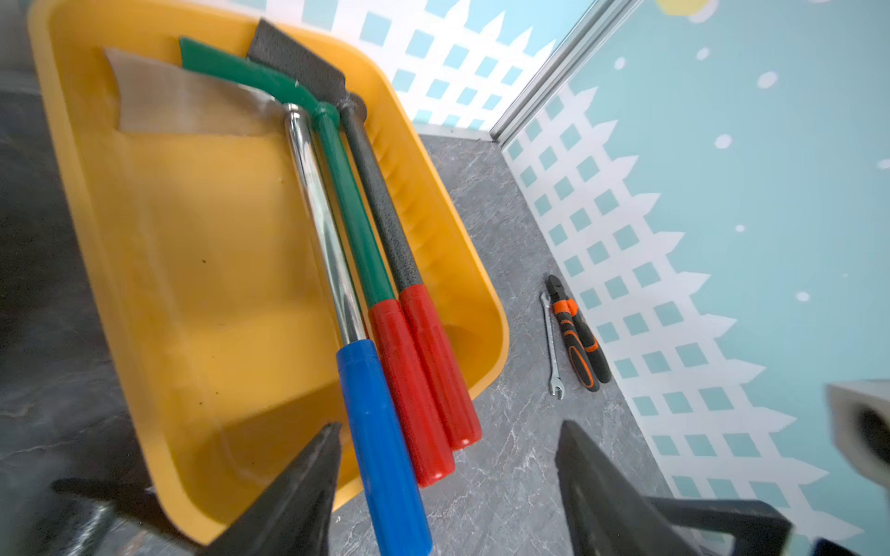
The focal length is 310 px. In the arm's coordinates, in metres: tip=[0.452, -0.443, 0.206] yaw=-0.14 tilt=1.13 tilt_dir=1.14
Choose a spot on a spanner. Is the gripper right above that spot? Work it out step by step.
Spanner: at (552, 346)
Where the gripper would land: (316, 471)
Offset right in the picture ≈ 0.276 m
Offset up in the picture ≈ 0.143 m
Picture right, in the arm's axes = (cos(yaw), sin(yaw)) = (cos(-0.14), sin(-0.14)) = (0.990, -0.140)
Picture up, in the arm's axes = (-sin(yaw), cos(yaw)) = (0.140, 0.990)
Move = offset right * picture right + offset up * picture up = 0.276 * (0.990, -0.140) + 0.143 * (0.140, 0.990) = (0.293, 0.103) m
New position = tip + move = (0.452, -0.443) + (0.293, 0.103) = (0.745, -0.340) m
Length of the move = sqrt(0.293^2 + 0.103^2) = 0.311 m
Lined up (within 0.02 m)? 0.311 >= 0.02, so no
